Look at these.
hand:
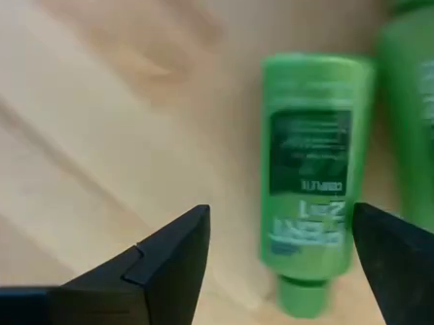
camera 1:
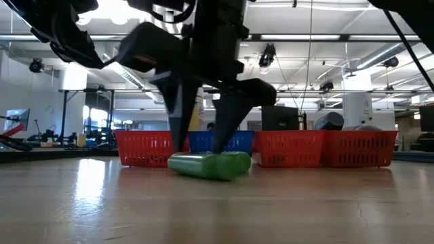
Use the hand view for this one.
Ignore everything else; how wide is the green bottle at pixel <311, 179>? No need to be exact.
Around 33 millimetres.
